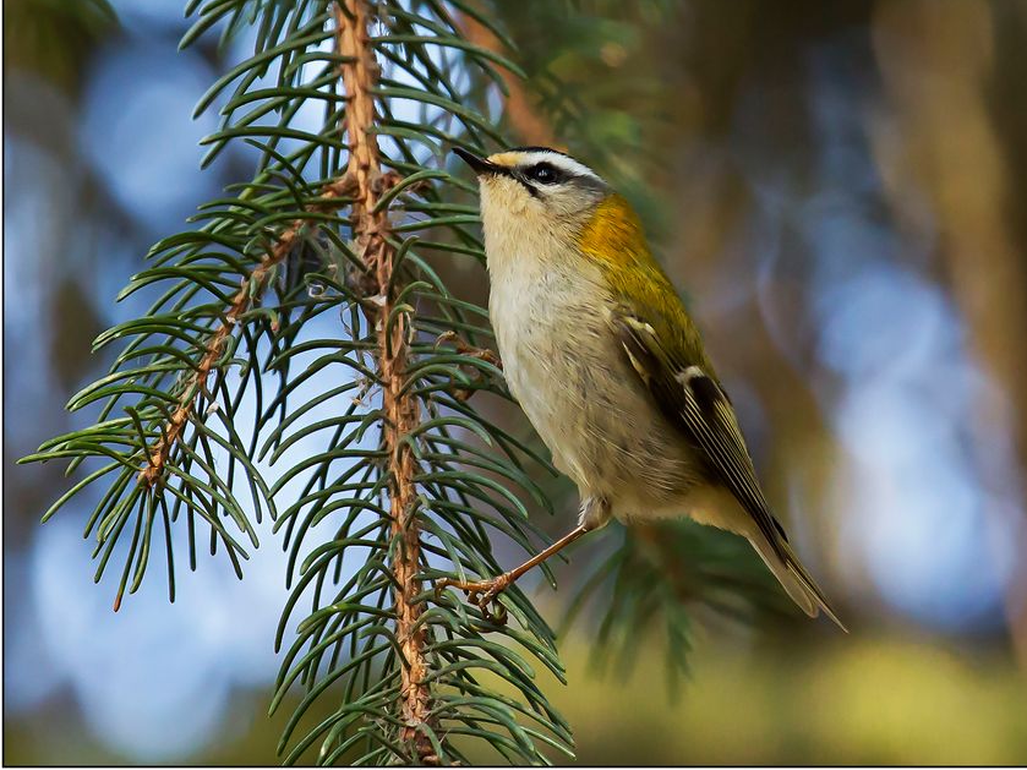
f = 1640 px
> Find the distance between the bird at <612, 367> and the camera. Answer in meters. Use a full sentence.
Measured from the camera, the bird at <612, 367> is 0.233 meters away.
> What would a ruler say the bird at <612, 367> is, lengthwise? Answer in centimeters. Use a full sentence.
In real life, the bird at <612, 367> is about 8.4 centimeters long.
